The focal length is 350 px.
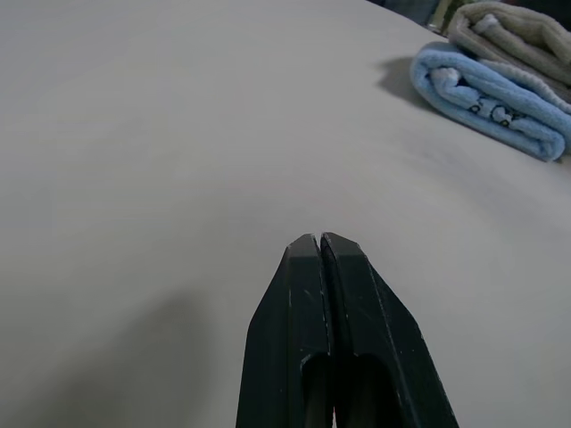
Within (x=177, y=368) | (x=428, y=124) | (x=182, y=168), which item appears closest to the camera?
(x=177, y=368)

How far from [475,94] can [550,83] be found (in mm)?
71

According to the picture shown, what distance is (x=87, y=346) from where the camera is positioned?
9.5 centimetres

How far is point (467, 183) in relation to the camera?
0.758ft

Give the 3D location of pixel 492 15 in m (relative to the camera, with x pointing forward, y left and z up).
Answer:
(0.314, -0.186, 0.181)

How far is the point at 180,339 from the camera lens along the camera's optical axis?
0.10 meters

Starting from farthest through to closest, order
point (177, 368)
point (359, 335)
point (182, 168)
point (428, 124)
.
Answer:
point (428, 124)
point (182, 168)
point (177, 368)
point (359, 335)

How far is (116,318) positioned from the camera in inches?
4.10

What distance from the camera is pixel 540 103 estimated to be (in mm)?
290

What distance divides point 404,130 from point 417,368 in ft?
0.77

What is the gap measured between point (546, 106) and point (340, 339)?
0.33 meters

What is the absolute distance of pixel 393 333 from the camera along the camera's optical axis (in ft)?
0.20

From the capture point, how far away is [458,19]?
1.085ft

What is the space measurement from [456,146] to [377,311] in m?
0.25

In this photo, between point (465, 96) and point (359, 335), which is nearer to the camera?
point (359, 335)

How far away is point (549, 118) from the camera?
290mm

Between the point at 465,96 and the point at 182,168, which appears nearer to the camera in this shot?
the point at 182,168

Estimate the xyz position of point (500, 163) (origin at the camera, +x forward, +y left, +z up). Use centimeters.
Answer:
(27.0, -16.7, 4.0)

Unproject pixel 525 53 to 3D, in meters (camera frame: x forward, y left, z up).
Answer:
(0.309, -0.213, 0.145)

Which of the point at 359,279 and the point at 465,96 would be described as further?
the point at 465,96

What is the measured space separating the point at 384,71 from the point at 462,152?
132mm

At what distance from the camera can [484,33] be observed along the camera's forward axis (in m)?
0.32
